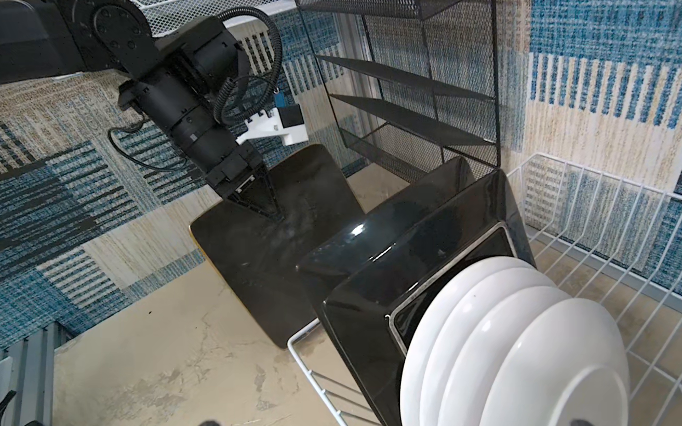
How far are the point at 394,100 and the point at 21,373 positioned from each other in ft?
2.561

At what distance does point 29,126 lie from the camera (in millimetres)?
619

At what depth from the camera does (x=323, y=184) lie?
0.511m

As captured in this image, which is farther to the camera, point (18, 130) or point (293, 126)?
point (18, 130)

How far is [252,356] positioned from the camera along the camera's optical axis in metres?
0.520

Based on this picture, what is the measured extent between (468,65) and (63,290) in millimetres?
804

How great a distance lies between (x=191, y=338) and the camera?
0.584 metres

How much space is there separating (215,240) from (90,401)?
31.1cm

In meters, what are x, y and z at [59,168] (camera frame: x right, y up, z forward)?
(-0.445, 0.063, 0.654)

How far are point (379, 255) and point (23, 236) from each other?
2.170 ft

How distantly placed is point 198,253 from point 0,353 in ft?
1.117

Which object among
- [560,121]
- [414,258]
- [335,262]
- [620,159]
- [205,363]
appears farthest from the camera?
[205,363]

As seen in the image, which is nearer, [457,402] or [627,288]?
[457,402]

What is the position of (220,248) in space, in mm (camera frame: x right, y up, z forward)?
(-147, -44, 469)

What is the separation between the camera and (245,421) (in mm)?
443

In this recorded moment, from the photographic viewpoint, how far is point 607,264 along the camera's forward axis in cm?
43.9

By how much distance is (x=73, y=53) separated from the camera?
360 mm

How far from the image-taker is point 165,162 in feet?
2.375

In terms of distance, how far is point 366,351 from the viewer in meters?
0.272

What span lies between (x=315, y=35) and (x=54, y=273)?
25.21 inches

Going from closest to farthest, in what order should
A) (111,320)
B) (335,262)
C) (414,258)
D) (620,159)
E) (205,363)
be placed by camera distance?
(414,258) → (335,262) → (620,159) → (205,363) → (111,320)

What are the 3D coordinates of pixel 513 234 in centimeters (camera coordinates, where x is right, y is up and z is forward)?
(16.8, -2.0, 31.8)
